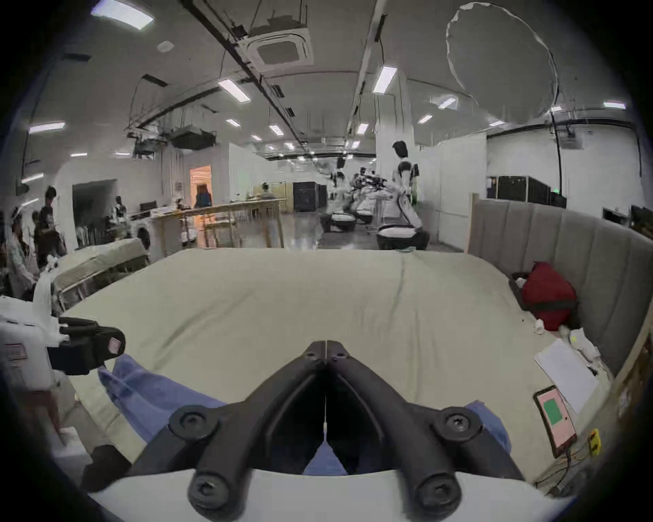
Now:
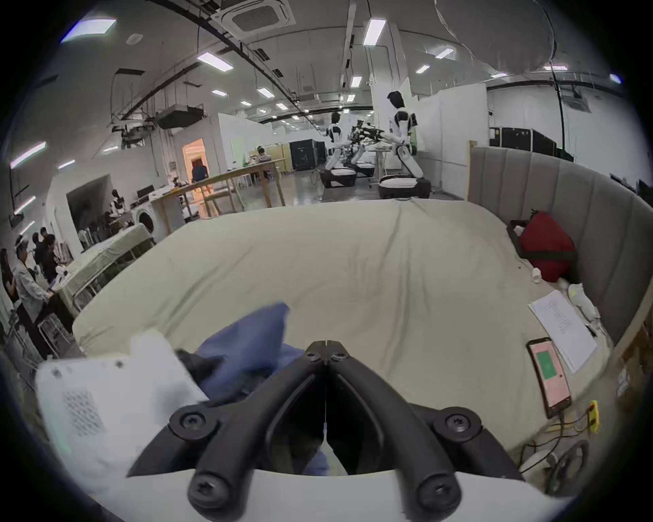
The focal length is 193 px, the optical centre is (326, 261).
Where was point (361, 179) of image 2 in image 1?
[360, 226]
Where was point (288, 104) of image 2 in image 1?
[296, 144]
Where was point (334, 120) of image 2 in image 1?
[338, 165]
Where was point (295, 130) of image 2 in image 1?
[300, 171]
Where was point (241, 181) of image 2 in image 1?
[242, 215]
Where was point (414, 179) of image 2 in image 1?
[413, 229]
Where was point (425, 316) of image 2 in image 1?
[436, 374]
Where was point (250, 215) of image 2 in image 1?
[251, 253]
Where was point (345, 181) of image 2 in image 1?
[344, 227]
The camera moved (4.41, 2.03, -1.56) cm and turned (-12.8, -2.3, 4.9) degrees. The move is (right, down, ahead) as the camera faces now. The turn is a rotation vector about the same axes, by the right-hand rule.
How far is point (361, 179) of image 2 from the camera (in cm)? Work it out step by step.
Same point in image 1: (360, 226)
Lens distortion: small
With the camera's turn undone = (360, 226) rotated by (12.8, 2.3, -4.9) degrees = (365, 175)
Shift in x = 365 - 361 = 4 px, too small to triangulate
Depth by eye ≈ 428.5 cm
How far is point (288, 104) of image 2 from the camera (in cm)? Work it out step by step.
Same point in image 1: (296, 144)
Lens distortion: too large to triangulate
Depth by eye ≈ 609.6 cm
